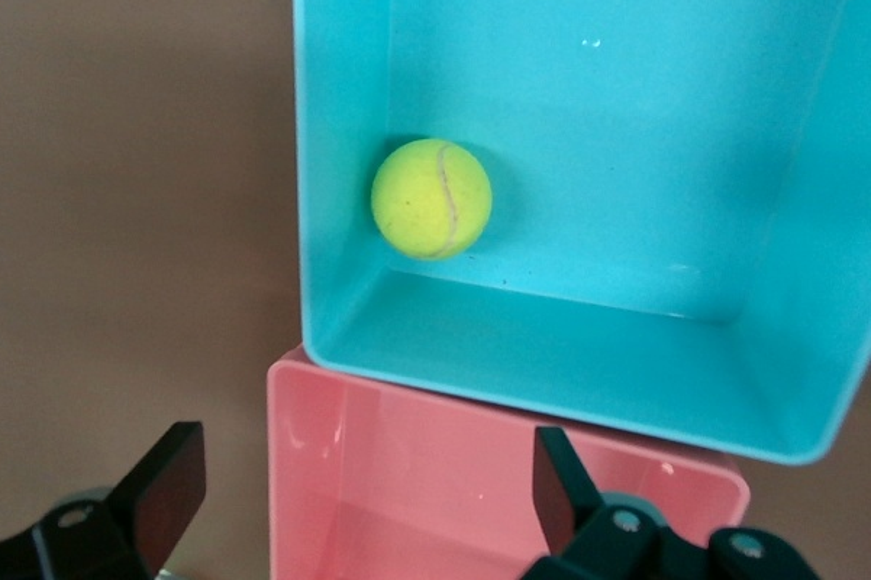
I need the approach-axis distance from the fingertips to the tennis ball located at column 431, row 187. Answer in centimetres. around 11.8 centimetres
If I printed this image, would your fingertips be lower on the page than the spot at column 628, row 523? no
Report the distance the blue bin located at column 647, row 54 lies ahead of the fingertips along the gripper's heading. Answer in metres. around 0.119 metres
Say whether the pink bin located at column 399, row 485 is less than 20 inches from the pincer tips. yes
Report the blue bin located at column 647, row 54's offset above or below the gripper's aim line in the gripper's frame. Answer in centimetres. 13.3 centimetres up
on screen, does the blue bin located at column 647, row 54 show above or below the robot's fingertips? above
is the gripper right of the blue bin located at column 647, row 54 no
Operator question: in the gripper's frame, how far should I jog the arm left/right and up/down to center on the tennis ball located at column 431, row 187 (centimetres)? 2.2 centimetres to the right / 6.9 centimetres up
